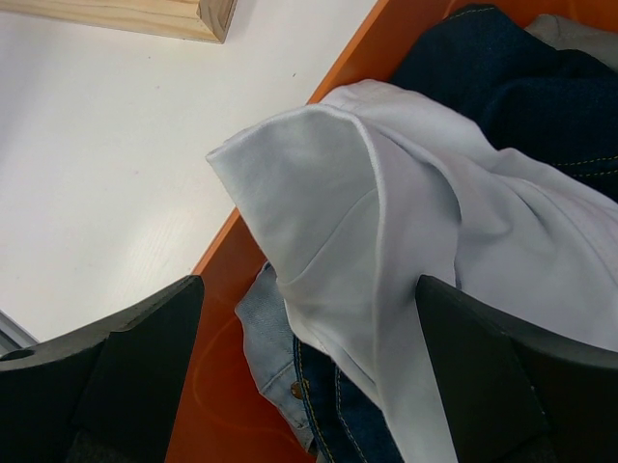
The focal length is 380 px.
Does the brass button located at <294, 388> lie more than 5.6cm away from the gripper's fingertips in a direct line?
A. Yes B. No
A
with the orange bin located at <226, 423> stationary, does the gripper need to move left to line up with it?
A. Yes B. No
A
